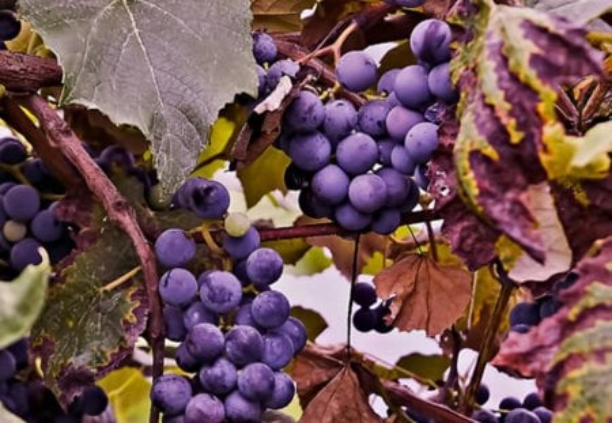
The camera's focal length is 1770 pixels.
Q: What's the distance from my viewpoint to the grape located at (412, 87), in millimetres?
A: That's 714 millimeters.
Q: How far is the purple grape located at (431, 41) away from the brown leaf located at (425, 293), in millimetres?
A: Straight line: 222 millimeters.
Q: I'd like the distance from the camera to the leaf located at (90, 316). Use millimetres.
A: Maybe 778 millimeters.
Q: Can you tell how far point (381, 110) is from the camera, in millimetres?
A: The depth is 746 millimeters.
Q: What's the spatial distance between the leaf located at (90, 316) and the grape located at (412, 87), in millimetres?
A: Around 179 millimeters, point to point.
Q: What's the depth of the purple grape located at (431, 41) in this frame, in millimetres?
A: Around 692 millimeters.
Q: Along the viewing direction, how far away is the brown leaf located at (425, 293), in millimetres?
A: The depth is 885 millimeters.
